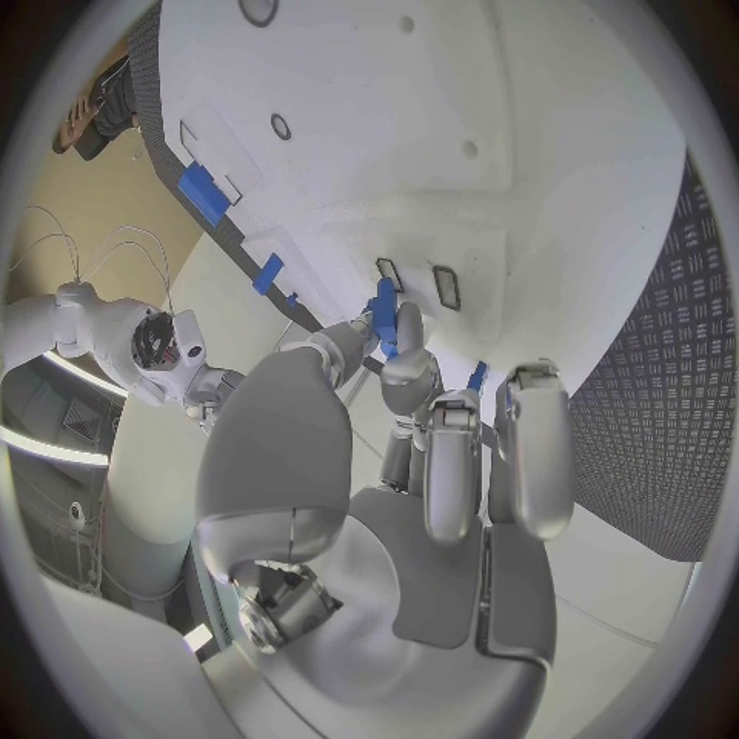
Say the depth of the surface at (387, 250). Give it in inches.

3.8 in

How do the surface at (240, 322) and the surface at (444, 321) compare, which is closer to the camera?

the surface at (444, 321)

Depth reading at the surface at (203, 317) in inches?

43.8 in

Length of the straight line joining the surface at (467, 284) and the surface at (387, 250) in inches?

1.7 in

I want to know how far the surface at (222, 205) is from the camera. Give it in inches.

6.0 in

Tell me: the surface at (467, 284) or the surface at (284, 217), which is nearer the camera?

the surface at (467, 284)

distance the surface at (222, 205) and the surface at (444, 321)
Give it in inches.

9.1 in

